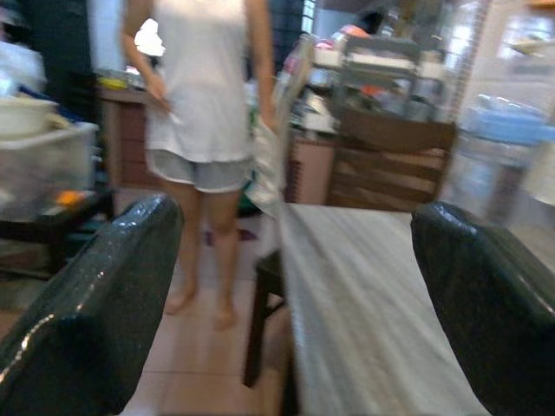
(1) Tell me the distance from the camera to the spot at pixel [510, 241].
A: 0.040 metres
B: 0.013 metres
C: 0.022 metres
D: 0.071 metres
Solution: D
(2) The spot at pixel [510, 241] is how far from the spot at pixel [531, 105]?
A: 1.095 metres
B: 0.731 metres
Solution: A
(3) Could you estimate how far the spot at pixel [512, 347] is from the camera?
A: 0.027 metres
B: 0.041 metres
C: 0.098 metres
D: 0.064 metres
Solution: D
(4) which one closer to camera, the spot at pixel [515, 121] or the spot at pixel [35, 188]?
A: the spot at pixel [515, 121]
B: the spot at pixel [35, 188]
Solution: A
